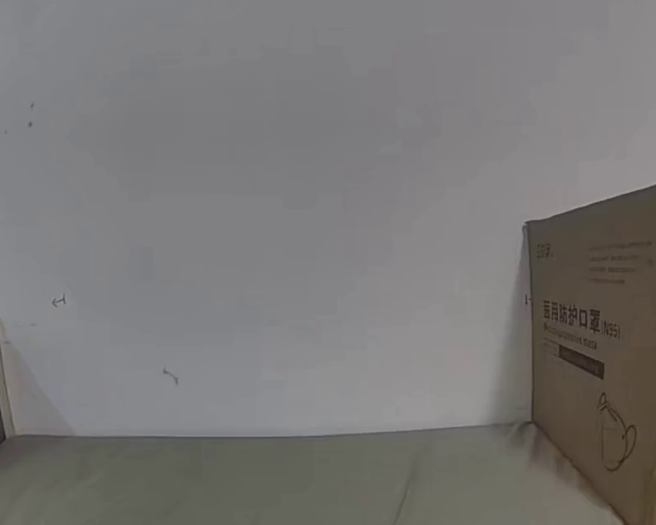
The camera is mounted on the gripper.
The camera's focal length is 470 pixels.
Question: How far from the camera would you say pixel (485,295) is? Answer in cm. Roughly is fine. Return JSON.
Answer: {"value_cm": 112}

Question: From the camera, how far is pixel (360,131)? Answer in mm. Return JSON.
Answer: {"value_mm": 1151}

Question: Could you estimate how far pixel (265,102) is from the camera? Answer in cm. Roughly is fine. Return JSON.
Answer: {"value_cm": 117}

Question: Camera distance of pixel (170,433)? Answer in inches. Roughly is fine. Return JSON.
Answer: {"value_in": 46}

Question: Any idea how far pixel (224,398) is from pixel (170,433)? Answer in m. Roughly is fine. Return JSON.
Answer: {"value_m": 0.19}

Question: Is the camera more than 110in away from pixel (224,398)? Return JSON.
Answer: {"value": false}

